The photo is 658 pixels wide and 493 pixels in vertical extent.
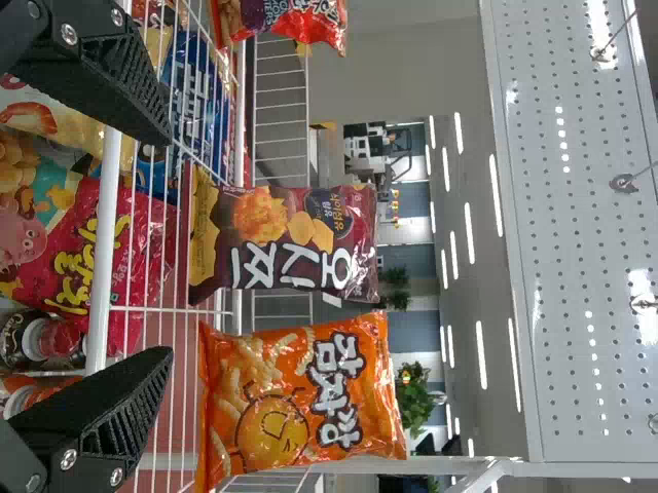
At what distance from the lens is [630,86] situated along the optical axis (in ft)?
1.659

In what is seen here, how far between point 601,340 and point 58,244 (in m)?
0.610

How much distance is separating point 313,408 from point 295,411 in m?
0.019

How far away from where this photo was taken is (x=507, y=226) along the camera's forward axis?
494 mm

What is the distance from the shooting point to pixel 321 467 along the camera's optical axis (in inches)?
17.81

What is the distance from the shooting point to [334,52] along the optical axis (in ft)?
6.425

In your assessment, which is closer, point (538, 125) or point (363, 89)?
point (538, 125)

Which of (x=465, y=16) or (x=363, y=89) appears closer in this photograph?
(x=465, y=16)

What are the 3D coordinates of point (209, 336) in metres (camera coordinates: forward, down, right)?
(0.422, 0.097, -0.130)

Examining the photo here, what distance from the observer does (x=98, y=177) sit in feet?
1.475

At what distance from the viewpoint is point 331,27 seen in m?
0.553

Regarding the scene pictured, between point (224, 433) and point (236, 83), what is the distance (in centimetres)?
46.2

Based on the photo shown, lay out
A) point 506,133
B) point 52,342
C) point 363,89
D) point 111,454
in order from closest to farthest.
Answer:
point 111,454
point 52,342
point 506,133
point 363,89

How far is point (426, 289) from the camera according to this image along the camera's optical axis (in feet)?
24.179

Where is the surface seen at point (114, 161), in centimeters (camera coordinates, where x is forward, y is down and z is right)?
(29.9, -6.2, -16.3)

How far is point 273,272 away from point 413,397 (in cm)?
689.9

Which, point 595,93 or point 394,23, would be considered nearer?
point 595,93

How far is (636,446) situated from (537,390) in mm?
112

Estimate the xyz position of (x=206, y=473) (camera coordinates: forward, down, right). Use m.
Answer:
(0.398, 0.229, -0.126)

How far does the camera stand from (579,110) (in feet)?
1.666

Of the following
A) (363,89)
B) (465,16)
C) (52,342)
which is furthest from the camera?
(363,89)

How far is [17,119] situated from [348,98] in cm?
204.7

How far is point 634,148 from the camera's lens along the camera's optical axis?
0.491 meters
